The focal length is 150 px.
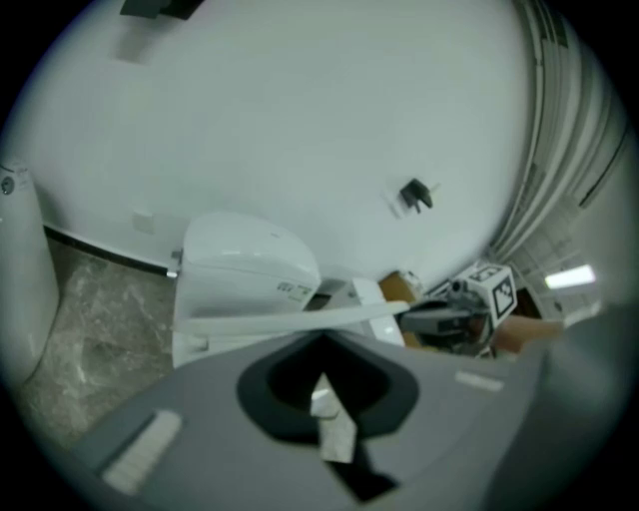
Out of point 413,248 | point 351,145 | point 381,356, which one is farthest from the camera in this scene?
point 413,248

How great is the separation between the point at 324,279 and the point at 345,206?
2.056 ft

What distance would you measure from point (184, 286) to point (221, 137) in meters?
0.401

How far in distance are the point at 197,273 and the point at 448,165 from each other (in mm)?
1094

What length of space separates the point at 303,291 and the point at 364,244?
592 mm

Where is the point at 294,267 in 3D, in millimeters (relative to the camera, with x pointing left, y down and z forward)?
(71, 30, 374)

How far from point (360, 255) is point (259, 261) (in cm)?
78.4

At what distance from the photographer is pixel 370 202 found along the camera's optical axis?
658 mm

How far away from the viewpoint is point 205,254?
0.805ft

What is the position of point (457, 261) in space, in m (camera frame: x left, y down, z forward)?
(-2.547, 0.108, 2.269)

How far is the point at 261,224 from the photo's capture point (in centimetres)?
37.5

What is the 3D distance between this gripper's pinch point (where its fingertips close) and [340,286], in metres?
1.215

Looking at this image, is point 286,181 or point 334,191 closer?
point 286,181

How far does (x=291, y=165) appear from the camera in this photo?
439 mm

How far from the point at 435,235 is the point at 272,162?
4.410 ft

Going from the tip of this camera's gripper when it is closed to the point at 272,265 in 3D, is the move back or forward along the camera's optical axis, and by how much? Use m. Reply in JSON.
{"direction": "forward", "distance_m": 0.229}

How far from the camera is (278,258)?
33.8 cm

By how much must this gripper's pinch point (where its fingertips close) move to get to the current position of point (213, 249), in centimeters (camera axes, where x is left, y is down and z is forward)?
(22.1, -6.8, 14.7)

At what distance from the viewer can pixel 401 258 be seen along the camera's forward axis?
1.254 meters

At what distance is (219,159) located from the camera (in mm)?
348

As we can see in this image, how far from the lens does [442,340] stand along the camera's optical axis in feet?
0.641

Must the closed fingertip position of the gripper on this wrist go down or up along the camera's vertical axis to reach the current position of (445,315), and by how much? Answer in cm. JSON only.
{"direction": "down", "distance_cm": 2.9}

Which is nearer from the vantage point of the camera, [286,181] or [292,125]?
[292,125]

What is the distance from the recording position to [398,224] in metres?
0.848

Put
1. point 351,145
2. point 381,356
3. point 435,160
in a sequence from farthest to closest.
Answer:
1. point 435,160
2. point 351,145
3. point 381,356

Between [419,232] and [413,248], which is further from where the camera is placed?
[413,248]

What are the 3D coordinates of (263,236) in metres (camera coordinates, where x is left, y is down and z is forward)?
(0.142, -0.049, 0.346)
